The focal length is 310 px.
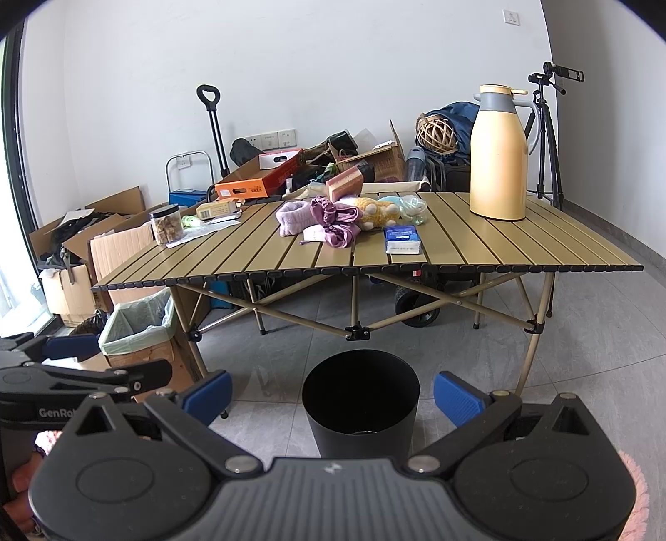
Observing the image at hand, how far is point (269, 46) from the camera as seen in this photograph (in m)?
1.120

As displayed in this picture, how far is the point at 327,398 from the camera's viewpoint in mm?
651

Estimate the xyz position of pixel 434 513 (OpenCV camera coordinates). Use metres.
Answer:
(0.017, 0.036, 0.042)

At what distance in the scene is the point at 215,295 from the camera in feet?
2.030

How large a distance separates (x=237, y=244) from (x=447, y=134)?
41.33 inches

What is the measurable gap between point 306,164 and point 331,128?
28.2cm

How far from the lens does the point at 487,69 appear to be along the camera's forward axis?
3.521ft

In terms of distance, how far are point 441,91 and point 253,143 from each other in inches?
38.34

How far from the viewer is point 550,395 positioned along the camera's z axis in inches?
29.51

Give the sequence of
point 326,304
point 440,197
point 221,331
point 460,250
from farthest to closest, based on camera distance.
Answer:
point 326,304
point 221,331
point 440,197
point 460,250

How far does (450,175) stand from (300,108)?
83.7 cm

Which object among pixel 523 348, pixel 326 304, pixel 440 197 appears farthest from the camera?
pixel 326 304

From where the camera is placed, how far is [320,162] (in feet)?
4.231

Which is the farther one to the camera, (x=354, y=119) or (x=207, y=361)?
(x=354, y=119)

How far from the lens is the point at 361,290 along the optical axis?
142.9 cm

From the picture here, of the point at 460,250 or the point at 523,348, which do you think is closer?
the point at 460,250

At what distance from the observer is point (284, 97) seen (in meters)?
1.267

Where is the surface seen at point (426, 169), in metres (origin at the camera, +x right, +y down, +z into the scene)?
(0.331, -0.477, 1.020)

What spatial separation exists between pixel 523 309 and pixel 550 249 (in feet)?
2.594

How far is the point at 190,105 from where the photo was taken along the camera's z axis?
1283 millimetres

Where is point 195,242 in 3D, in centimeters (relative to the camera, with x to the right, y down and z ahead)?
(-34.7, -14.3, 70.4)

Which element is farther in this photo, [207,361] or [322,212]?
[207,361]

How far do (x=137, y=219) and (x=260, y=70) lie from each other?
38.87 inches
